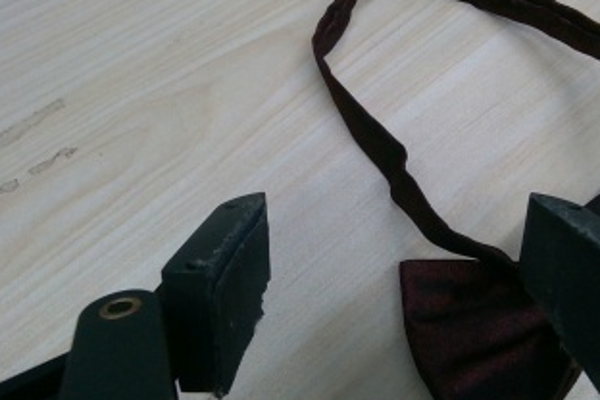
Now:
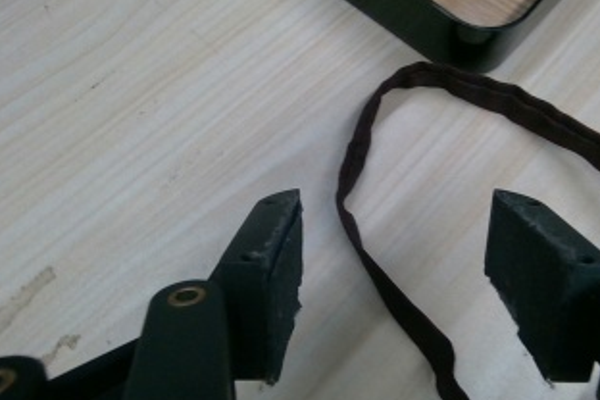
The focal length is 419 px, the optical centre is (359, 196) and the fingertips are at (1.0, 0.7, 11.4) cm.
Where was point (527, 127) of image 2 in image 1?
[491, 10]
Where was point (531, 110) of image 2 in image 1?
out of view
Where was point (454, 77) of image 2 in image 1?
out of view
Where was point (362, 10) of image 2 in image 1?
out of view
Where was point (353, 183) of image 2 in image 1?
[331, 46]
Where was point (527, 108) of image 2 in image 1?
out of view
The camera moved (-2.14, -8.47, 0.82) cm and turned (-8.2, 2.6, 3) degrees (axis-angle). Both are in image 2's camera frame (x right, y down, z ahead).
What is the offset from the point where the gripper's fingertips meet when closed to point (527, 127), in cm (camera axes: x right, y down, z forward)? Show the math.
Same point in image 1: (491, 10)
Lens distortion: small
Without the rotation = (491, 10) rotated by (8.2, -2.6, -3) degrees = (468, -71)
Disparity in y = -71 - 127 = -198 px
Pixels from centre = -71 - 196 = -267 px
Depth = (focal length × move down - pixels from centre × move ahead) / disparity = (419 × (-8.47) - (-267) × 0.82) / (-198) = (-3548.93 - (-218.94)) / (-198) = -3329.99 / (-198) = 16.8 cm
Right of the camera = (x - centre x) × depth / focal length = (527 - 359) × 16.8 / 419 = 6.7 cm
Down from the camera = (y - centre y) × depth / focal length = (127 - 196) × 16.8 / 419 = -2.8 cm
Offset = (right, down, depth) - fingertips = (6.7, -2.8, 16.8) - (1.0, 0.7, 11.4) = (5.7, -3.5, 5.4) cm
Between the fingers? no
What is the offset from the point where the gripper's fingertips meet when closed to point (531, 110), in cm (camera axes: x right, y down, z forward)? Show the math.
Same point in image 1: out of view, so can't triangulate
Estimated depth ≈ 16.2 cm
Right of the camera = (x - centre x) × depth / focal length = (531 - 359) × 16.2 / 419 = 6.7 cm
Down from the camera = (y - centre y) × depth / focal length = (110 - 196) × 16.2 / 419 = -3.3 cm
Offset = (right, down, depth) - fingertips = (6.7, -3.3, 16.2) - (1.0, 0.7, 11.4) = (5.7, -4.0, 4.8) cm
Between the fingers? no
